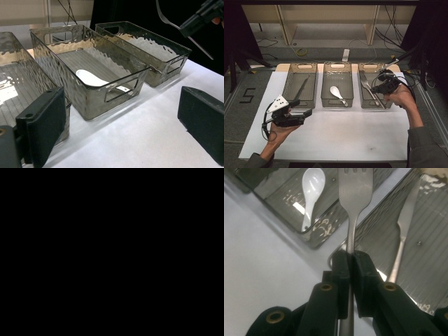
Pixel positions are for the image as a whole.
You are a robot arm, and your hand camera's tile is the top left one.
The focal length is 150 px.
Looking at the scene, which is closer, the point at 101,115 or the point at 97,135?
the point at 97,135

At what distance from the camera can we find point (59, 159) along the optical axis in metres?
0.212

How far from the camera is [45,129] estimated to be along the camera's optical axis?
0.068m

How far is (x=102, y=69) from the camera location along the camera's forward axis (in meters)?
0.412

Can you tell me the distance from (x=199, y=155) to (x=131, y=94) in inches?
6.31

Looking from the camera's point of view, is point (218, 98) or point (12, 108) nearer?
point (12, 108)

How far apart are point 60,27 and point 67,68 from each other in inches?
8.25

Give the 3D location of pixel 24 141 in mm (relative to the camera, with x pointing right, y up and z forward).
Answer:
(-36, -24, 62)

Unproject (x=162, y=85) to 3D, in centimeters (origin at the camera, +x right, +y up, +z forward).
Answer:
(13.4, -0.5, 40.1)

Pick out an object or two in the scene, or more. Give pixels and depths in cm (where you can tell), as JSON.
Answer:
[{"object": "white spoon", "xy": [89, 77], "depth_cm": 34.3}, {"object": "fork", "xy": [166, 19]}]

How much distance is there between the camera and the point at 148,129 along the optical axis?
11.09 inches

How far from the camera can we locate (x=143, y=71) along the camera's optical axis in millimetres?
296

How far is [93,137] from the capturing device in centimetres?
24.9

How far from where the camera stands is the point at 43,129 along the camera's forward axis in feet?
0.218

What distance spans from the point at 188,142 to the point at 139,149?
96 mm

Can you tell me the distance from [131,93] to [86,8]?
1597mm

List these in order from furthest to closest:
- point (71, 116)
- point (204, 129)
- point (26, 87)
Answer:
point (26, 87), point (71, 116), point (204, 129)

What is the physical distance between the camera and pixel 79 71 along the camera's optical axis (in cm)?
34.4
